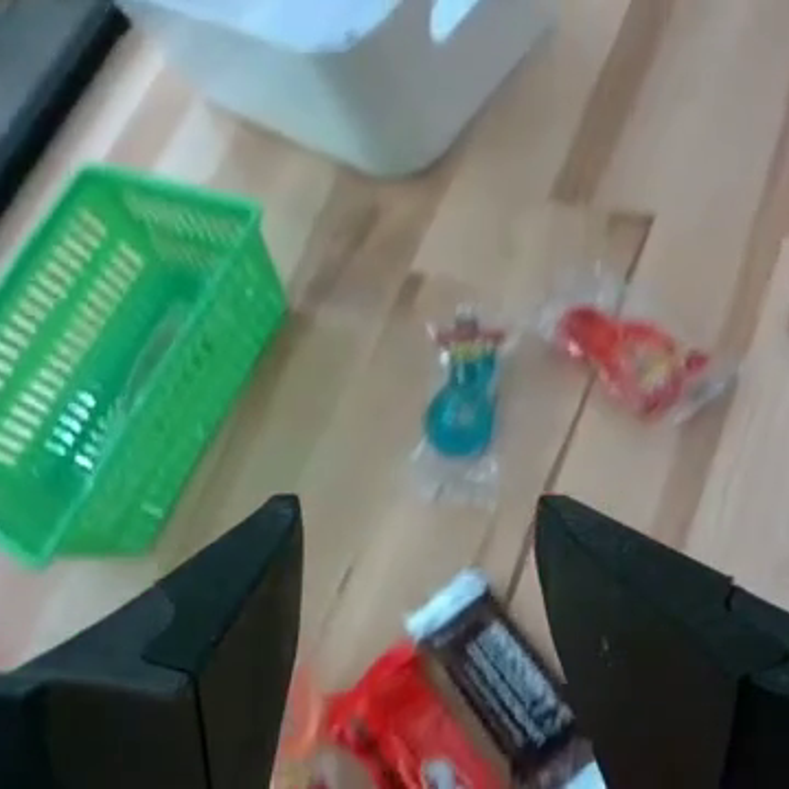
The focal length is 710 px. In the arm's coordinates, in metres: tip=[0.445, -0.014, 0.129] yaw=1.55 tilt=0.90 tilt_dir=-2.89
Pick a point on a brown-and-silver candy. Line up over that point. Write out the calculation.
Brown-and-silver candy: pixel (500, 680)
Where the gripper would land: (526, 654)
Gap right in the image ≈ -0.009 m
Gap up in the image ≈ -0.006 m
Image right, in the arm's axes = (cos(yaw), sin(yaw)) = (cos(1.55), sin(1.55)) = (0.021, 1.000)
Image up, in the arm's axes = (-sin(yaw), cos(yaw)) = (-1.000, 0.021)
Move = gap right × image right + gap up × image up = -0.009 × (0.021, 1.000) + (-0.006) × (-1.000, 0.021) = (0.006, -0.009) m
New position = tip + move = (0.445, -0.014) + (0.006, -0.009) = (0.451, -0.023) m
Distance to move = √(0.006² + (-0.009)²) = 0.011 m
Lined up to begin with (within 0.02 m)? 0.011 < 0.02, so yes
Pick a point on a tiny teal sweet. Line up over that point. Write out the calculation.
Tiny teal sweet: pixel (461, 417)
Where the gripper would land: (526, 654)
Gap right in the image ≈ -0.015 m
Gap up in the image ≈ 0.084 m
Image right, in the arm's axes = (cos(yaw), sin(yaw)) = (cos(1.55), sin(1.55)) = (0.021, 1.000)
Image up, in the arm's axes = (-sin(yaw), cos(yaw)) = (-1.000, 0.021)
Move = gap right × image right + gap up × image up = -0.015 × (0.021, 1.000) + 0.084 × (-1.000, 0.021) = (-0.084, -0.013) m
New position = tip + move = (0.445, -0.014) + (-0.084, -0.013) = (0.361, -0.027) m
Distance to move = √((-0.084)² + (-0.013)²) = 0.085 m
Lined up to begin with (within 0.02 m)? 0.085 ≥ 0.02, so no
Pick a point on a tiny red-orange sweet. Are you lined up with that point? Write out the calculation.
Tiny red-orange sweet: pixel (630, 360)
Where the gripper would land: (526, 654)
Gap right in the image ≈ 0.046 m
Gap up in the image ≈ 0.094 m
Image right, in the arm's axes = (cos(yaw), sin(yaw)) = (cos(1.55), sin(1.55)) = (0.021, 1.000)
Image up, in the arm's axes = (-sin(yaw), cos(yaw)) = (-1.000, 0.021)
Move = gap right × image right + gap up × image up = 0.046 × (0.021, 1.000) + 0.094 × (-1.000, 0.021) = (-0.093, 0.048) m
New position = tip + move = (0.445, -0.014) + (-0.093, 0.048) = (0.352, 0.034) m
Distance to move = √((-0.093)² + 0.048²) = 0.105 m
Lined up (within 0.02 m)? 0.105 ≥ 0.02, so no
